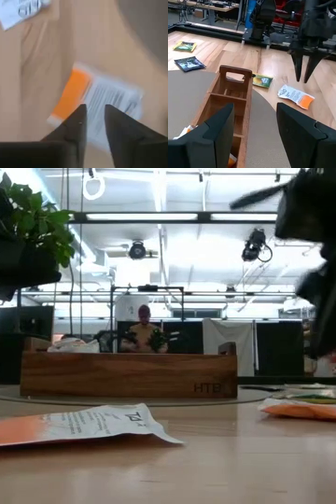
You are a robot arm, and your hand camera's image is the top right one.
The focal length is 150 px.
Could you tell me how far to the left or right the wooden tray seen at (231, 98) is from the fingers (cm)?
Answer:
About 2.8 cm to the left, I think.
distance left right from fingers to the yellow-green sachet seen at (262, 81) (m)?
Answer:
About 0.044 m to the right.
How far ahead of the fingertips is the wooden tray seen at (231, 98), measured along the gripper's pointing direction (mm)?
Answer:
Close to 144 mm.
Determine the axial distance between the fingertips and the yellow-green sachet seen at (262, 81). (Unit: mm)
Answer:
297 mm or so.
